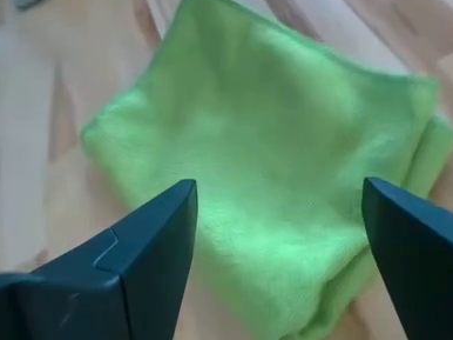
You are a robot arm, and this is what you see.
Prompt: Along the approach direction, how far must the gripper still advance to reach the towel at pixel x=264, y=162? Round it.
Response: About 11 cm.

